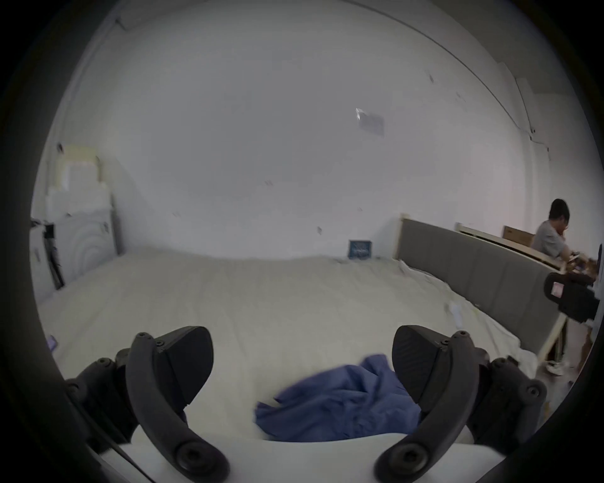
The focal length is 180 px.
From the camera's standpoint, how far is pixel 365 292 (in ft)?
2.407

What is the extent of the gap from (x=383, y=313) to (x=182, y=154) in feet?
4.718

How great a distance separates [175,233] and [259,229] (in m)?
0.624

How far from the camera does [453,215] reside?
1312 millimetres

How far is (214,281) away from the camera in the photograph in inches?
29.85

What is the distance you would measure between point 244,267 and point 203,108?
109.8 cm

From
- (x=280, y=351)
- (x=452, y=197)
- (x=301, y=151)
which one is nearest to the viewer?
(x=280, y=351)

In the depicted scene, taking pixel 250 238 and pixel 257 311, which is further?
pixel 250 238

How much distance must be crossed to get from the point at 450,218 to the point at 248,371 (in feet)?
6.240

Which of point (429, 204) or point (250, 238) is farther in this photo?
point (429, 204)

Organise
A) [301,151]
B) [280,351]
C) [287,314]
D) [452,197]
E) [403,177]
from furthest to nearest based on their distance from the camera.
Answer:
1. [452,197]
2. [403,177]
3. [301,151]
4. [287,314]
5. [280,351]

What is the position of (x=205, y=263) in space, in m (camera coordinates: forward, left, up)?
(0.945, 0.571, -0.127)

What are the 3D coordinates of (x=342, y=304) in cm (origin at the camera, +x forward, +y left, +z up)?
(64.8, -15.3, -24.2)

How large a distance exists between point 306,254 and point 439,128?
163.4 centimetres

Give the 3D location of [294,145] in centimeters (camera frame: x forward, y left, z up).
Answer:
(101.9, 4.8, 61.0)

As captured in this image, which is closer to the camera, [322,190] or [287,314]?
[287,314]

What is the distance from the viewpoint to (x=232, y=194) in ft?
3.439

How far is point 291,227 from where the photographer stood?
1.151 metres

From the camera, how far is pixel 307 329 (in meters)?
0.514

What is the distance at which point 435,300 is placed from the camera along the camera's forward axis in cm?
61.9

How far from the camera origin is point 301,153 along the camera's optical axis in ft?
3.413

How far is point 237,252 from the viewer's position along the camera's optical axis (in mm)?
1139

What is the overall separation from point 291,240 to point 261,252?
214mm
